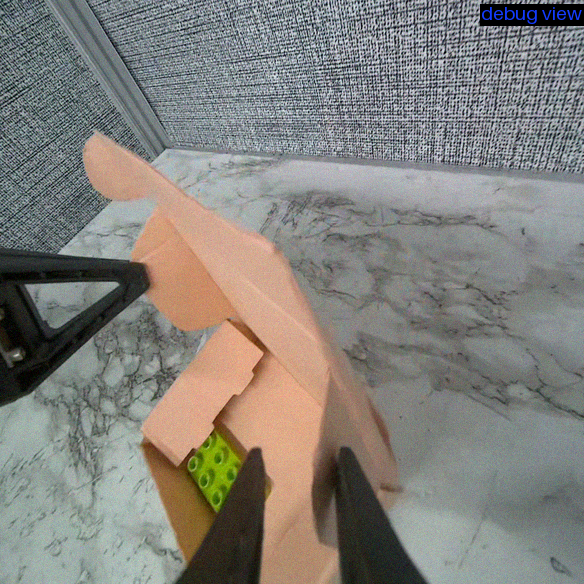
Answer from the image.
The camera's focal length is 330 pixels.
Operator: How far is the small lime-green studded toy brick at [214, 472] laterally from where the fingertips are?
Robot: 0.052 meters left
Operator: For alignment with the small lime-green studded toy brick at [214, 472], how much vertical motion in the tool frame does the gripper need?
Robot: 0.105 meters down
